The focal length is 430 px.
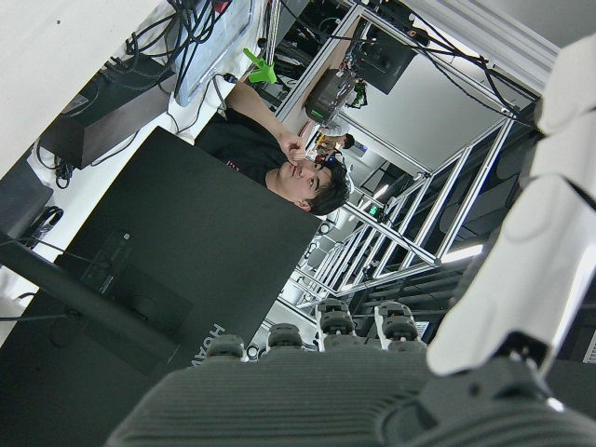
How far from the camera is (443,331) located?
94 mm

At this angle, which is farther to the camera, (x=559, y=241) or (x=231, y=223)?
(x=231, y=223)

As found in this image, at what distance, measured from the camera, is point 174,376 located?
0.101m

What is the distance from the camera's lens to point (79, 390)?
61.7 centimetres

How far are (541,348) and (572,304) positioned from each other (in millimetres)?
11

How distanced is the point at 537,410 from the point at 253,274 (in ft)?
1.898

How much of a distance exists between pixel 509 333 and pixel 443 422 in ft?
0.072

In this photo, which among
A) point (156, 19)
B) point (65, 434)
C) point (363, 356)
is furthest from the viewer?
point (156, 19)

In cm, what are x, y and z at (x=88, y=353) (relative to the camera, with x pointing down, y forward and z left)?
(18.3, 62.4, 30.5)

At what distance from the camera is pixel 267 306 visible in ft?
2.083

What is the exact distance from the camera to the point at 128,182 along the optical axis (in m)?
0.676

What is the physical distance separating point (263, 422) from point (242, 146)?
4.885ft

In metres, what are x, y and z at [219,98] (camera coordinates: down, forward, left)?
(-0.364, 1.222, 0.226)

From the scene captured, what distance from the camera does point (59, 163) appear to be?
0.681 metres

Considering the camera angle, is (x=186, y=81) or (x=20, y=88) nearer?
(x=20, y=88)

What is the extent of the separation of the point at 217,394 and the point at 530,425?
63 mm

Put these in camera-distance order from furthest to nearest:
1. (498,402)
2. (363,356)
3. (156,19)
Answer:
1. (156,19)
2. (363,356)
3. (498,402)

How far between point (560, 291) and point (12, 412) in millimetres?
749

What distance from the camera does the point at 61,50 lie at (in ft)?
1.466

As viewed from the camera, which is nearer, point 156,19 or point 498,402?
point 498,402

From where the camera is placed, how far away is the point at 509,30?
59.4cm

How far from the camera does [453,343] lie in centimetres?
9.1

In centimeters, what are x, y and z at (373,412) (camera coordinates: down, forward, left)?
(4.1, 9.6, -1.7)
